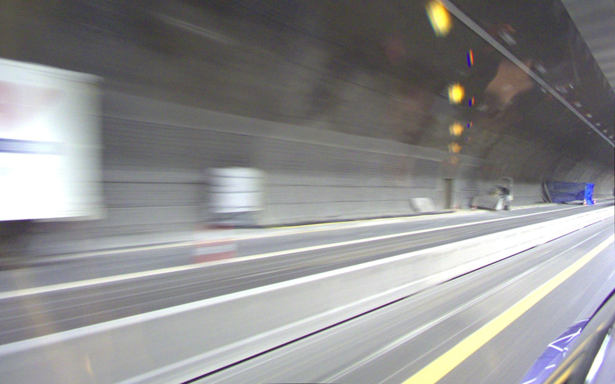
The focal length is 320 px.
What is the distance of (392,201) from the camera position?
1673 cm

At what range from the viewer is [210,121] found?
9.97m

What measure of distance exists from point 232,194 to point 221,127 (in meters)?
2.15

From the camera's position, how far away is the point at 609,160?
53.1m

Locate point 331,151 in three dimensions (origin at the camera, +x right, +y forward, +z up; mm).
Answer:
(1229, 13756, 1554)

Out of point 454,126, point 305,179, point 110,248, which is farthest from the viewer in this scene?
point 454,126

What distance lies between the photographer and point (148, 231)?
889cm

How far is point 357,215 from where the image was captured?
1459cm

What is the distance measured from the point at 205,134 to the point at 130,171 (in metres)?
2.39

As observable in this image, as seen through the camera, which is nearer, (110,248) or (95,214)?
(110,248)

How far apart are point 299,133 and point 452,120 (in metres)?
10.4

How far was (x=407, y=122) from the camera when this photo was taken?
15.9m

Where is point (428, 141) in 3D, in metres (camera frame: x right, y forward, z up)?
(7.07, 18.00, 2.57)

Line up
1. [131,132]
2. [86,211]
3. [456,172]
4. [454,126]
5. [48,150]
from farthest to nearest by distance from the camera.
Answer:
1. [456,172]
2. [454,126]
3. [131,132]
4. [86,211]
5. [48,150]

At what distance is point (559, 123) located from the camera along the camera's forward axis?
26.2m

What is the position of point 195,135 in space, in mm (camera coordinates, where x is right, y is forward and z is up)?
(-3375, 9920, 1577)

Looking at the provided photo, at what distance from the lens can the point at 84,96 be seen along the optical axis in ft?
25.7

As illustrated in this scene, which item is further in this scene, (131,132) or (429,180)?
(429,180)

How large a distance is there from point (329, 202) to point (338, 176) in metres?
1.28

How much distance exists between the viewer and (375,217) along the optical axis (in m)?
14.2

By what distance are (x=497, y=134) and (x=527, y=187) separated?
13742mm

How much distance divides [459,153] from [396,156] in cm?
686
